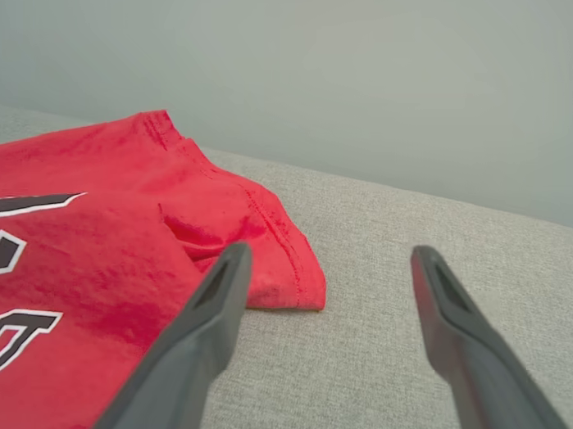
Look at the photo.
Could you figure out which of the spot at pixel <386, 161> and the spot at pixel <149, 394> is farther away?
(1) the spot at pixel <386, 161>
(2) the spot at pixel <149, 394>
1
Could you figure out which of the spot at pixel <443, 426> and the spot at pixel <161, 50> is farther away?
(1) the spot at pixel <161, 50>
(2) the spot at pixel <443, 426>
1
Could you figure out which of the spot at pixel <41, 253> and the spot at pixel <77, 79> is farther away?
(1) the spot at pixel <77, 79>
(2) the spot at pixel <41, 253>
1
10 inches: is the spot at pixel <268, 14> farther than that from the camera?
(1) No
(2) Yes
2
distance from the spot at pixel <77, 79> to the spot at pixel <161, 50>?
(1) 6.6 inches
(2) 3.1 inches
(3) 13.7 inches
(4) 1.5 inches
1
